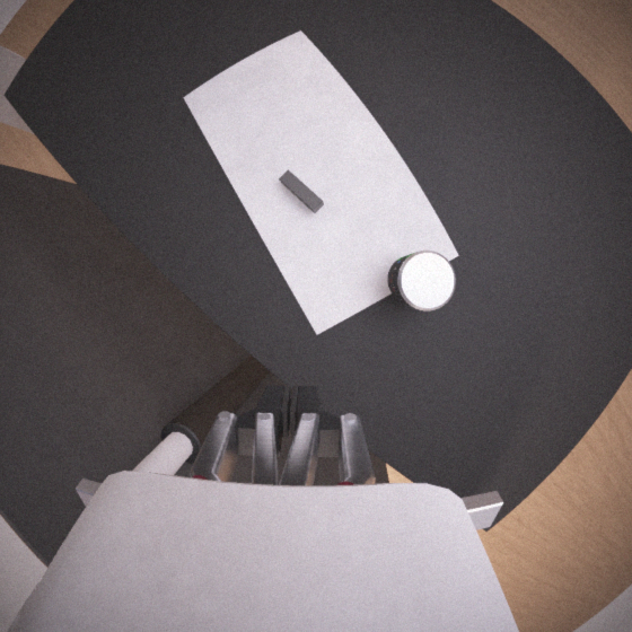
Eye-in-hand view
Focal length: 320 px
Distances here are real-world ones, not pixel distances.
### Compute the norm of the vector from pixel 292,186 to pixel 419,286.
23.5 cm

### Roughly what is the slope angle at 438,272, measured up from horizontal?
0 deg

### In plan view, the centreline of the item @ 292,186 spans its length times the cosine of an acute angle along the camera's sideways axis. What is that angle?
45 deg

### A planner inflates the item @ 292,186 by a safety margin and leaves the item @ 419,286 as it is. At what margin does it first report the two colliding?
13.9 cm

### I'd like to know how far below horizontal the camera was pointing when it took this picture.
81 deg

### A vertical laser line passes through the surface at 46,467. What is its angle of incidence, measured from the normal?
90 deg

